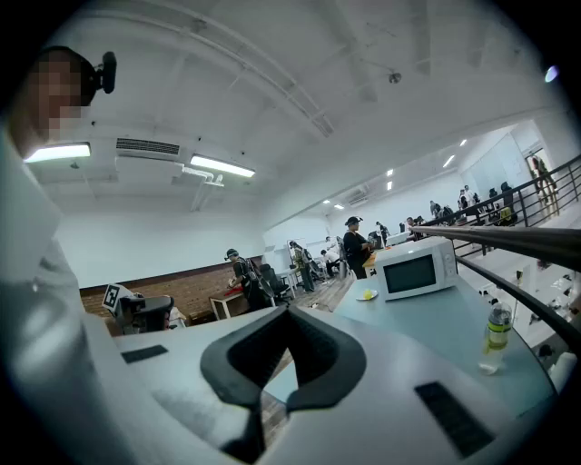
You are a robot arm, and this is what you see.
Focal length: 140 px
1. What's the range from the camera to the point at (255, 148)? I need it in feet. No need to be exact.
8 feet
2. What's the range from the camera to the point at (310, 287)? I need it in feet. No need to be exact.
13 feet
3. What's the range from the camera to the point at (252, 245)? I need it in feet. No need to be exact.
13 feet
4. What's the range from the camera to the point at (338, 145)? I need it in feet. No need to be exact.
8 feet
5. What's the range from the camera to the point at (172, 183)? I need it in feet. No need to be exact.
7 feet
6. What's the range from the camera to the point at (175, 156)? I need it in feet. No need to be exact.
4 feet
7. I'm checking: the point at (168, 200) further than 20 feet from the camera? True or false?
false
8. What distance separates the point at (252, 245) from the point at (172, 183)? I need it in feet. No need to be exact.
8 feet
